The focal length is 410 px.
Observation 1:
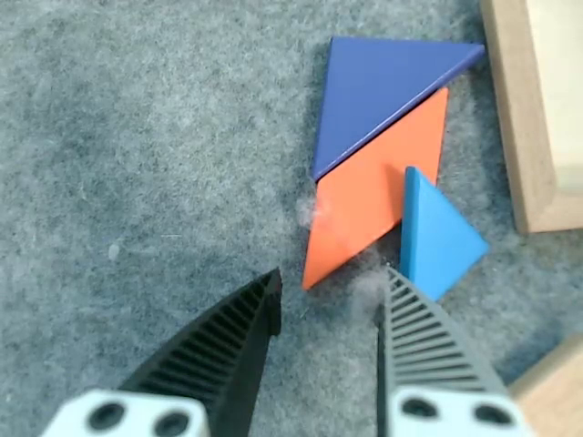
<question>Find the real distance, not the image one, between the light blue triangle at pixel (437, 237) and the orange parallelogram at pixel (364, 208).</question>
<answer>0.9 in</answer>
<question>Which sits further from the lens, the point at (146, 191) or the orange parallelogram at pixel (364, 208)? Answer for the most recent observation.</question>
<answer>Farther: the point at (146, 191)</answer>
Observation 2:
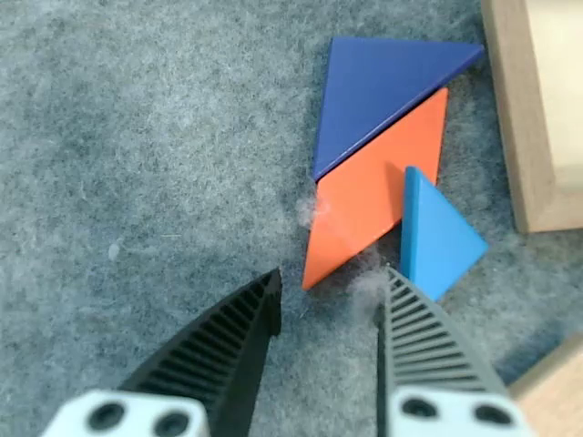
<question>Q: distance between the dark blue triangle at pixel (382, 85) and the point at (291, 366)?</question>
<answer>About 3.7 in apart.</answer>
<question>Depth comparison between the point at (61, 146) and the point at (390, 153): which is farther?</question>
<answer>The point at (61, 146), I'd say.</answer>
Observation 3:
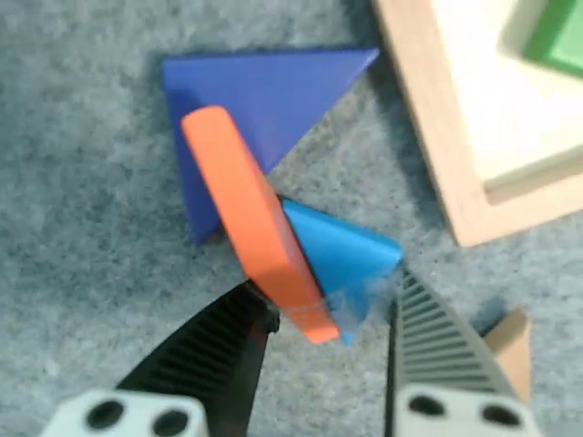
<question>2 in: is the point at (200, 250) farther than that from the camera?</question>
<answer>Yes</answer>
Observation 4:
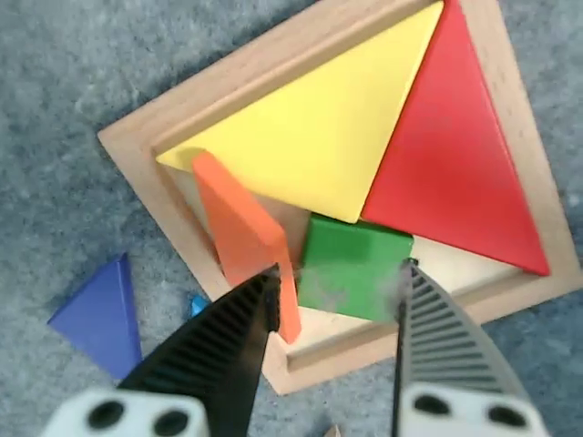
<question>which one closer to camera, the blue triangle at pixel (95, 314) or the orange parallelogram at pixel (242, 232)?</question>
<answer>The orange parallelogram is closer to the camera.</answer>
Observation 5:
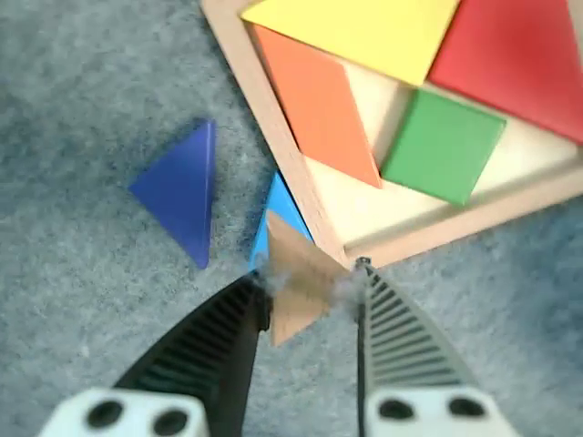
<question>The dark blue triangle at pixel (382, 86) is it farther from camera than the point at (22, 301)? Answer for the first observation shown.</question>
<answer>No</answer>
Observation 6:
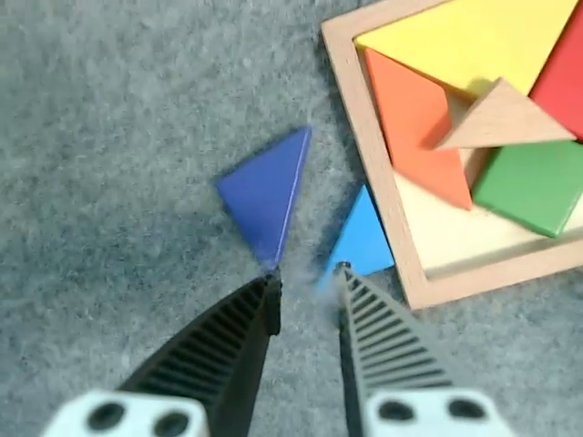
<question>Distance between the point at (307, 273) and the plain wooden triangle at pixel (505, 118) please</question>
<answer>Just about 3.8 in.</answer>
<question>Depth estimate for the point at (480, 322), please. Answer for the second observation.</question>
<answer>It's 4.9 in away.</answer>
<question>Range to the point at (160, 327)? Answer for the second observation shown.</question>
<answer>About 5.6 in.</answer>
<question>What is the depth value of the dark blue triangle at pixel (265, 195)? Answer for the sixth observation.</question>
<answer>I'd estimate 6.7 in.</answer>
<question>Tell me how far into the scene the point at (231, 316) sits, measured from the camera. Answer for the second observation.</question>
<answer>Approximately 4.2 in.</answer>
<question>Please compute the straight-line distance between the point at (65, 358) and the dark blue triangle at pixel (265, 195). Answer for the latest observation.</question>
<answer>Around 5.0 in, point to point.</answer>
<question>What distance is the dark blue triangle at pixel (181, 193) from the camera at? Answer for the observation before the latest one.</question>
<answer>It's roughly 6.6 in from the lens.</answer>
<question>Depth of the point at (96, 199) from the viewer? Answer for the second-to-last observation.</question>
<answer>About 7.1 in.</answer>
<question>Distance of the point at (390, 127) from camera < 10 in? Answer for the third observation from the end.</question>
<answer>Yes</answer>
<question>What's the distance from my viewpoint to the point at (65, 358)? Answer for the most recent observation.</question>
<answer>The point at (65, 358) sits about 7.7 in away.</answer>
